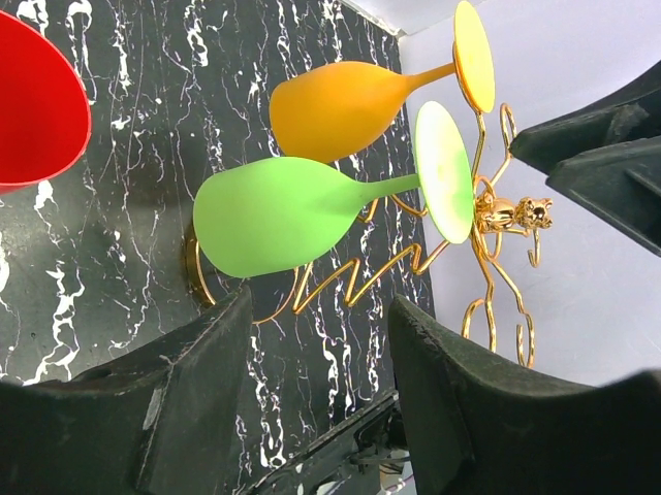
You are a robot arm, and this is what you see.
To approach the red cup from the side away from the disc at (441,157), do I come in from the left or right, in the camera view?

left

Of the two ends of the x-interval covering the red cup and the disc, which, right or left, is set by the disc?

right

